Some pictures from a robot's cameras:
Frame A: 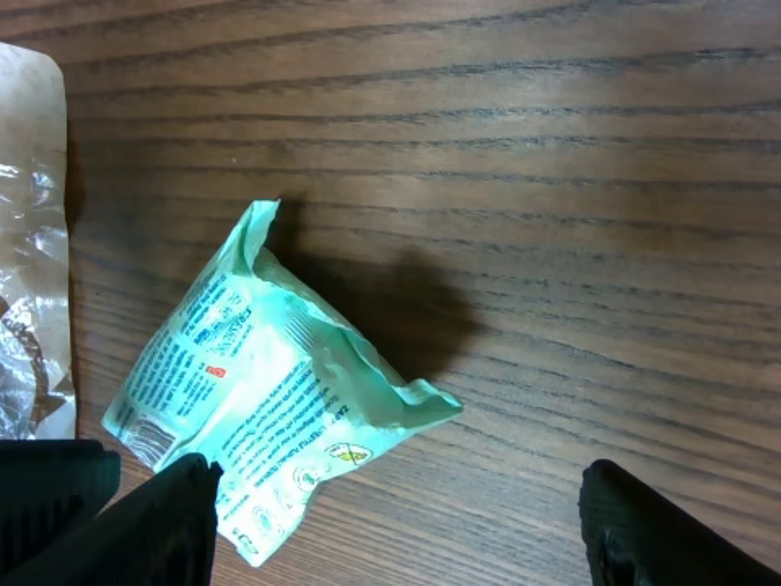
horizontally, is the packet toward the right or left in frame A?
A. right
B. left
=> B.
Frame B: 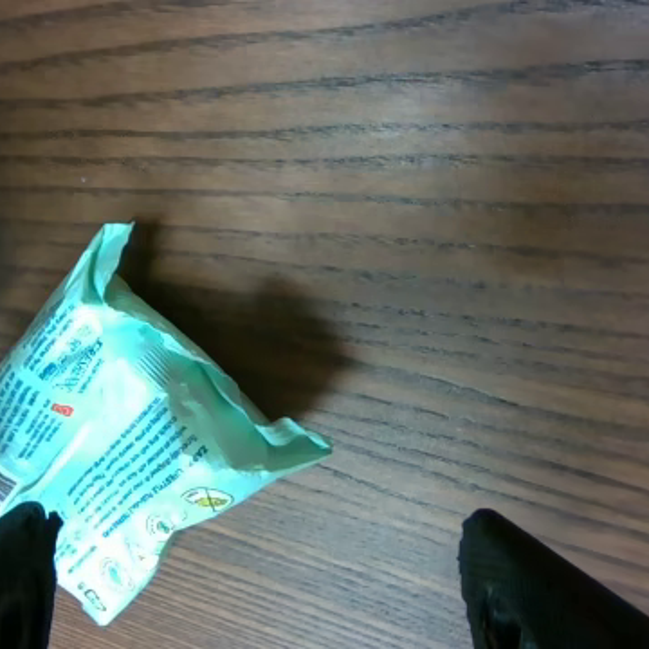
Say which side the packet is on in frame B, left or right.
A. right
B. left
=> B.
